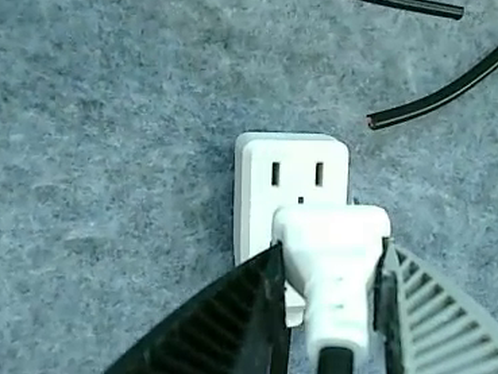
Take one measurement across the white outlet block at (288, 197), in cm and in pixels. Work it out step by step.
Actual size ≈ 3.0 cm
Edge pixels: (235, 197), (346, 197)
Size in the image = 346 - 235 = 111 px
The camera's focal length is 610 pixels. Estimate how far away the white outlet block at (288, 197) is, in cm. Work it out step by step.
Distance from the camera = focal length * actual size / size in the image = 610 * 3.0 / 111 = 16.5 cm
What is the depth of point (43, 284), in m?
0.165
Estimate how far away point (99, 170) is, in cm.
16.7
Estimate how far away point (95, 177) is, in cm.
16.7
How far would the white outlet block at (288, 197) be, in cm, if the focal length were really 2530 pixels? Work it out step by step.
Distance from the camera = focal length * actual size / size in the image = 2530 * 3.0 / 111 = 68.4 cm
